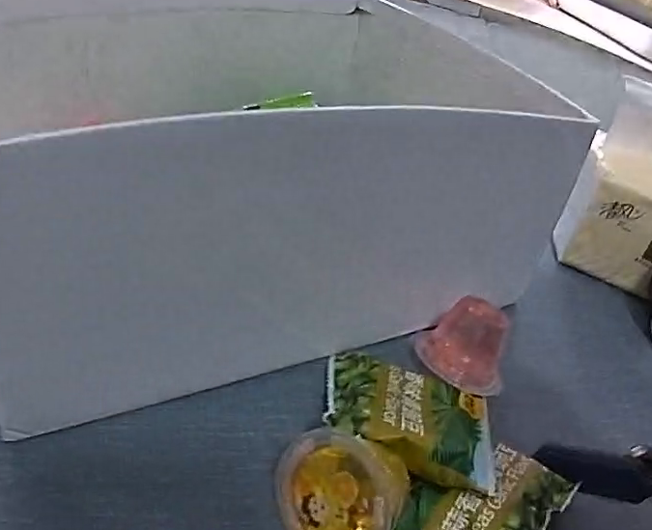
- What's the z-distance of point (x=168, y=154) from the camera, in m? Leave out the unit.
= 0.158
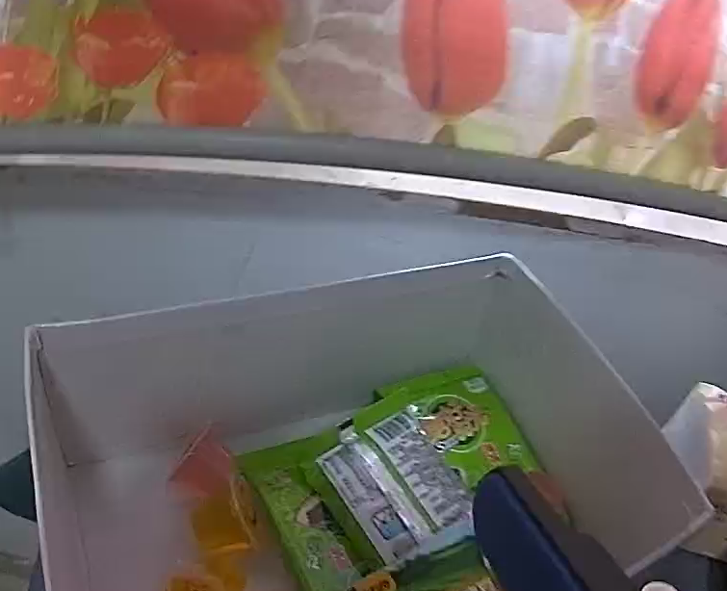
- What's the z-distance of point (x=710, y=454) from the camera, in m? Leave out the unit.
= 0.331
